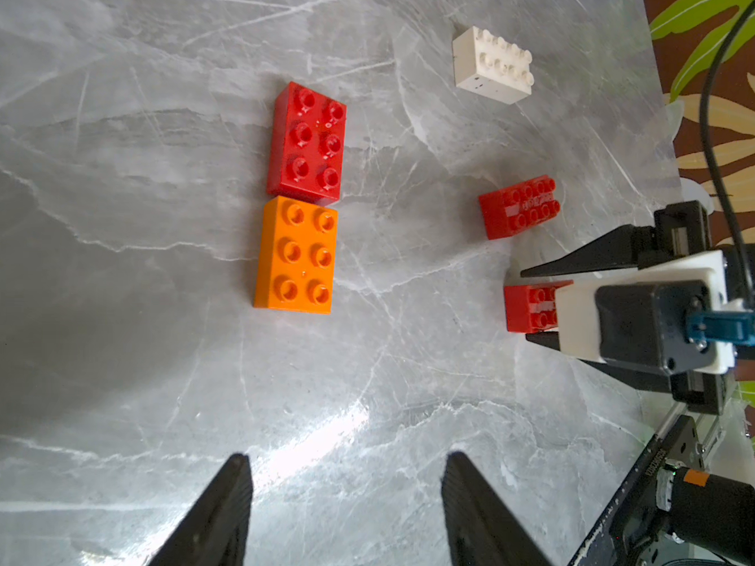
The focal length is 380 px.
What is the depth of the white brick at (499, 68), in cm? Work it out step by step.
True size ~ 6.5 cm
Endpoints: (453, 51), (533, 80)
Apparent size = sqrt((533 - 453)**2 + (80 - 51)**2) = 85 px
Distance from the camera = focal length * true size / apparent size = 380 * 6.5 / 85 = 29.1 cm
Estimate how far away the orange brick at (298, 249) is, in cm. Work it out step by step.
True size ~ 4.6 cm
Endpoints: (292, 310), (303, 202)
Apparent size = sqrt((303 - 292)**2 + (310 - 202)**2) = 109 px
Distance from the camera = focal length * true size / apparent size = 380 * 4.6 / 109 = 16.0 cm
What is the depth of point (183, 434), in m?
0.16
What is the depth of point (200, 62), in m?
0.18
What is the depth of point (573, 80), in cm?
37.0
